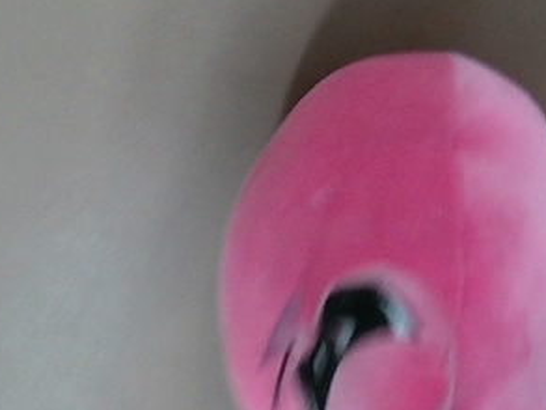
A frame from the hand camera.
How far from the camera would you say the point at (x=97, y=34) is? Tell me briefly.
Around 32 centimeters.

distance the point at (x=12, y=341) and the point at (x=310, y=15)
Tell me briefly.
It comes to 25 centimeters.

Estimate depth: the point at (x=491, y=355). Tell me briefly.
Approximately 21 centimeters.

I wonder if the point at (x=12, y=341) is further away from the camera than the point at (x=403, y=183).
Yes.

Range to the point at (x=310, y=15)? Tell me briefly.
I'd say 31 centimeters.

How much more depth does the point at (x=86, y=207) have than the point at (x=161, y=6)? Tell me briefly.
The point at (x=86, y=207) sits 5 centimeters further back.

